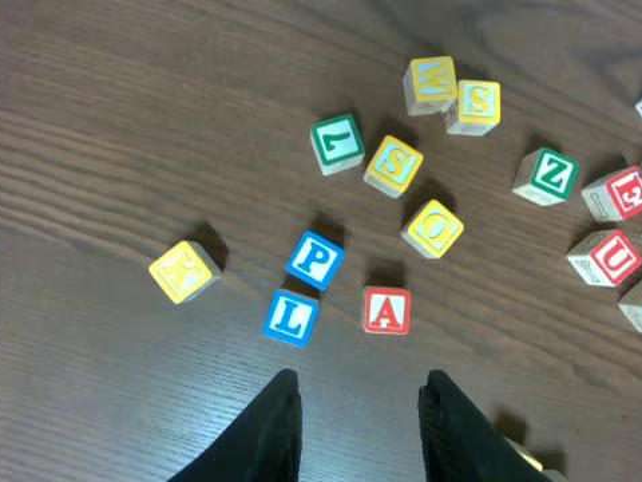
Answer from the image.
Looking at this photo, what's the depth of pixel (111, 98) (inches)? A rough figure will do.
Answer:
about 13 inches
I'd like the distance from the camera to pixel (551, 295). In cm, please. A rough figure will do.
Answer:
about 32 centimeters
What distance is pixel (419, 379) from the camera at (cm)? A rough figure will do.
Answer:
about 31 centimeters
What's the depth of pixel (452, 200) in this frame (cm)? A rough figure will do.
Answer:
about 32 centimeters
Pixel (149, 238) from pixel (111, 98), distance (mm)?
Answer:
about 105 millimeters
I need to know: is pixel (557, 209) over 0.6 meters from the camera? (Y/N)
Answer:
N
